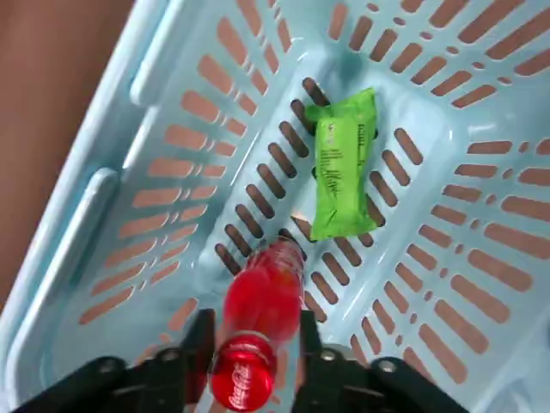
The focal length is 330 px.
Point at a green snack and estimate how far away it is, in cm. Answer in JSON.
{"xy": [342, 176], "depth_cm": 26.4}
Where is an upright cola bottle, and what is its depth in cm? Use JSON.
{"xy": [258, 305], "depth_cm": 16.6}
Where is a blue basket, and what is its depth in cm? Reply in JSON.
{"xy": [91, 224], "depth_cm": 15.1}
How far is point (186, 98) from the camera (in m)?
0.168
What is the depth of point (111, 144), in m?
0.144
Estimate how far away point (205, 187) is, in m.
0.269
